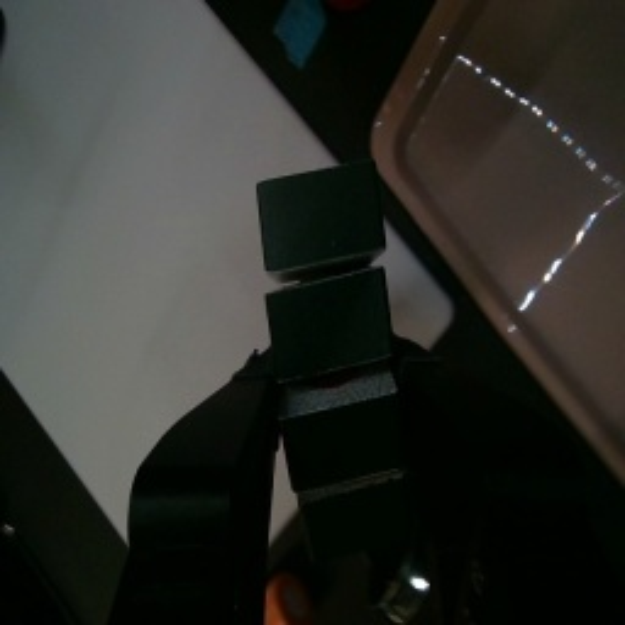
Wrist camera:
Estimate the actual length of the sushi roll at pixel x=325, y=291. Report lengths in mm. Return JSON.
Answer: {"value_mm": 31}
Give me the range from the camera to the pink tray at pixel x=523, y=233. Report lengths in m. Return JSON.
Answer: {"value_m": 0.204}
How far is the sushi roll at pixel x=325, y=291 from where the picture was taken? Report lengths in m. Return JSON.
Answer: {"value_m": 0.100}
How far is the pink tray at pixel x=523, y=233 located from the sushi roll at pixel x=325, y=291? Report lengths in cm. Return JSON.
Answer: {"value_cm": 15.3}
